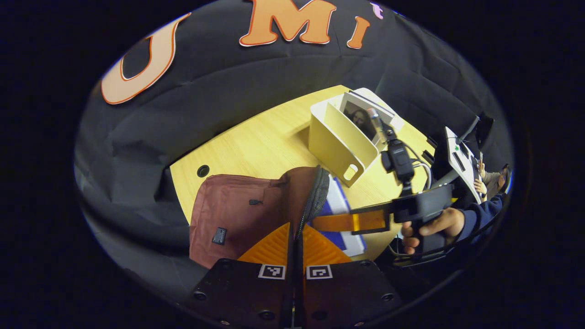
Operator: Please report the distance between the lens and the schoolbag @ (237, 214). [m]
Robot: Looks like 0.318 m.
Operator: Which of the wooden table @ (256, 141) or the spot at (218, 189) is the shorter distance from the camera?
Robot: The spot at (218, 189) is closer to the camera.
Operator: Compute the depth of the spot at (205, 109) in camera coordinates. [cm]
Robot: Its depth is about 41.1 cm.
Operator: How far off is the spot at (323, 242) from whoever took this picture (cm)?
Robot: Roughly 10.0 cm.
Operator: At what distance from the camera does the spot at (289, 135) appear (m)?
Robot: The depth is 0.585 m.
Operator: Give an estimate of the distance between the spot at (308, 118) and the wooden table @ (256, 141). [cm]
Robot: About 27.5 cm, straight-line.
